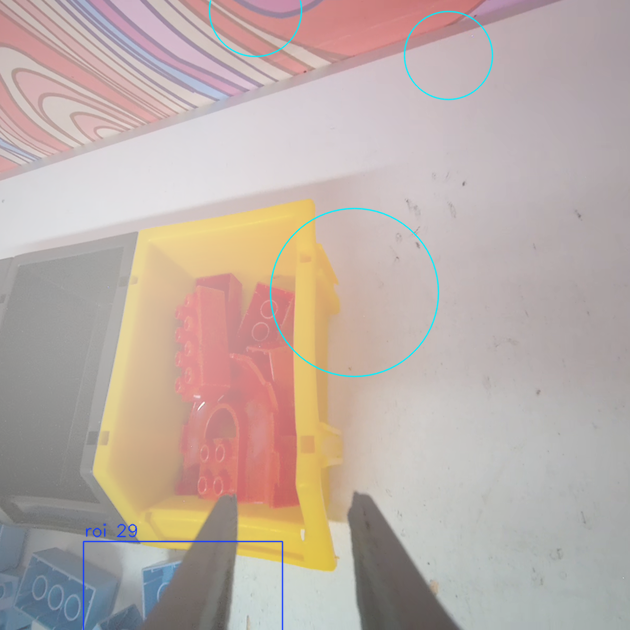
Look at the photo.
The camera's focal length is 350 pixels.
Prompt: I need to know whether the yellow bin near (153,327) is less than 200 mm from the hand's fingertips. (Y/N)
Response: Y

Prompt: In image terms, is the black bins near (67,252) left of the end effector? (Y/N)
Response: Y

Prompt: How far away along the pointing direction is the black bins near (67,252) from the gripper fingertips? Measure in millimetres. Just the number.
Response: 185

